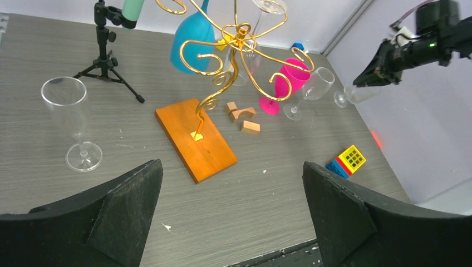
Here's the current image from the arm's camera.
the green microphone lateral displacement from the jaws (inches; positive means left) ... 7.9
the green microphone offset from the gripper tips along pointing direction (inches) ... 15.3
